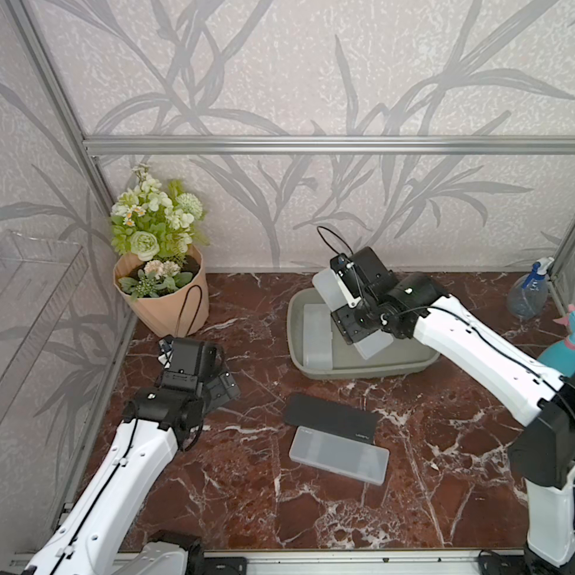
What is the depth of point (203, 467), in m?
0.88
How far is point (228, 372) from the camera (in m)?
0.76
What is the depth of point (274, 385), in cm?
100.1
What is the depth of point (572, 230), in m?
1.15
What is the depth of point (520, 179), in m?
1.06
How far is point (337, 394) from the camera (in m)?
0.99
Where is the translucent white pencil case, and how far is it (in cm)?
(316, 335), 106.6 cm
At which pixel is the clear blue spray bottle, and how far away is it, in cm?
(527, 299), 114.9 cm
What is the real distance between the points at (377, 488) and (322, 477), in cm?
11.0
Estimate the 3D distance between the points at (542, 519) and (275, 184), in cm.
87.0
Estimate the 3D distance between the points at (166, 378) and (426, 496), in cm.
55.1
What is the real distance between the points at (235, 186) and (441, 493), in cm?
82.8
